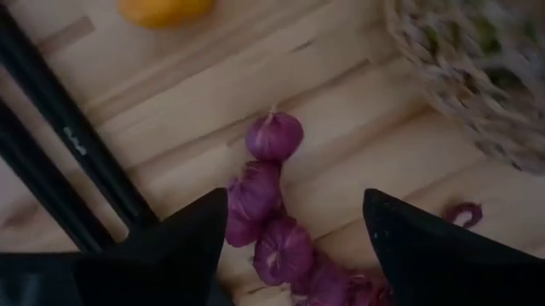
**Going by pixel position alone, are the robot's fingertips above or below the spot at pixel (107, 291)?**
In the camera image, the robot's fingertips are above the spot at pixel (107, 291).

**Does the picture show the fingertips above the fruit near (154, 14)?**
No.

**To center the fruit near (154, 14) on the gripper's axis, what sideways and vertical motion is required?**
Move the gripper 9.5 centimetres left and 8.3 centimetres up.

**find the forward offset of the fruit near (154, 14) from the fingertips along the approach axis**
Estimated 11.8 centimetres.

